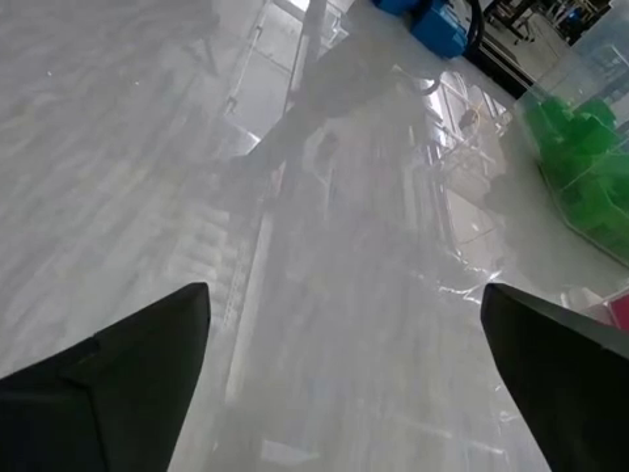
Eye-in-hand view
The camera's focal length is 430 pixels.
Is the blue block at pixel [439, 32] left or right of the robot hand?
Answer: right
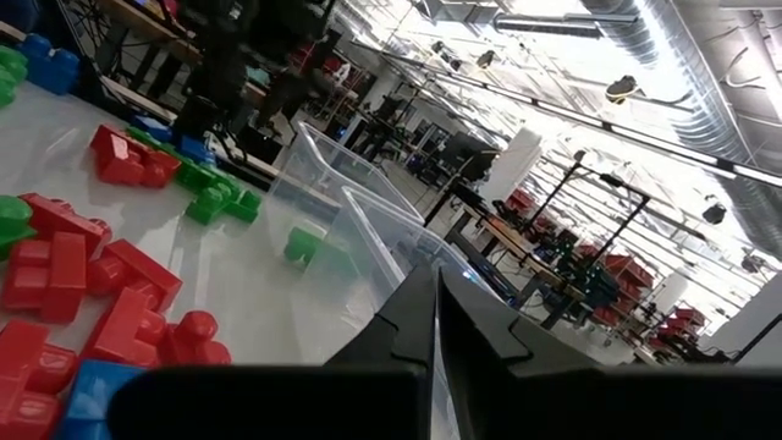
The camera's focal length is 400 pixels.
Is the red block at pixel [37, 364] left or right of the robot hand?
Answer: left
